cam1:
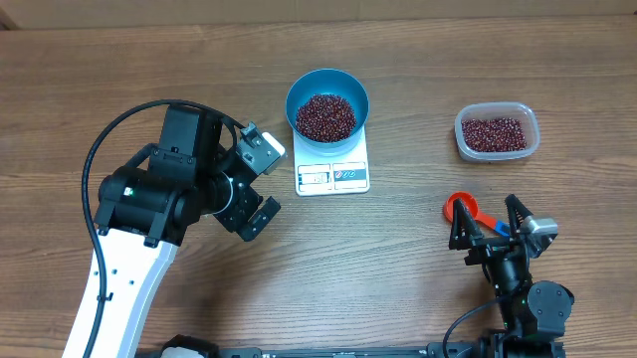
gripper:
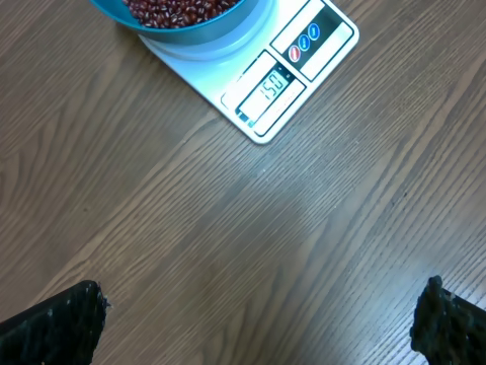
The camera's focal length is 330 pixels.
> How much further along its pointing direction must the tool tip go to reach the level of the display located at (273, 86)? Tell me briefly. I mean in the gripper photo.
26.0 centimeters more.
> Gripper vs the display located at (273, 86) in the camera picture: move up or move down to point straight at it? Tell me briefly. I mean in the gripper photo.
Go up.
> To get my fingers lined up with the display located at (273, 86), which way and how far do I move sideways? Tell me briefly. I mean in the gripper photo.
0.9 centimeters to the right, roughly.
